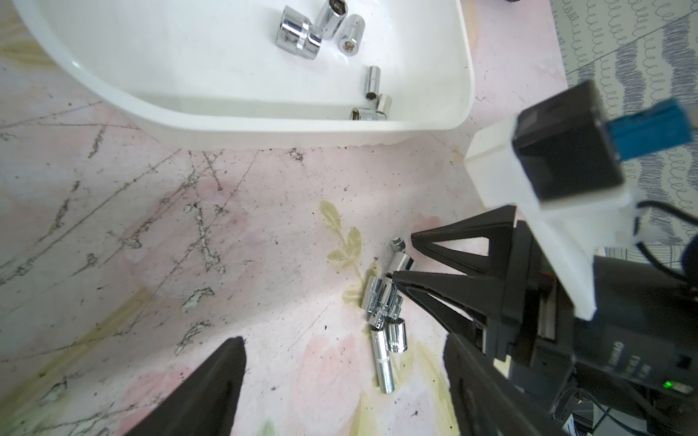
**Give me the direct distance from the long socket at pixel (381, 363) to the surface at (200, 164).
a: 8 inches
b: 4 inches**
a

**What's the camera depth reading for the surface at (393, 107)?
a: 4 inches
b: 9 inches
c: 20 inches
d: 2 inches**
b

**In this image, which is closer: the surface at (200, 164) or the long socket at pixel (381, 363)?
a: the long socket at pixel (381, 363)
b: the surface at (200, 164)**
b

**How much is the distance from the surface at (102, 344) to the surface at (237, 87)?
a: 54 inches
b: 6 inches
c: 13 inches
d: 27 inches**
b

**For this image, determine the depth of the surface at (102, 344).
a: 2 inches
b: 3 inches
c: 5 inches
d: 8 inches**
c

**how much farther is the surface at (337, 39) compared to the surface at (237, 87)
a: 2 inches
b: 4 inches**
a

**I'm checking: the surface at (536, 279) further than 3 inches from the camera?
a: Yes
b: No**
a

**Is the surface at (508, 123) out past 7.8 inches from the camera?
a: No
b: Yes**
a

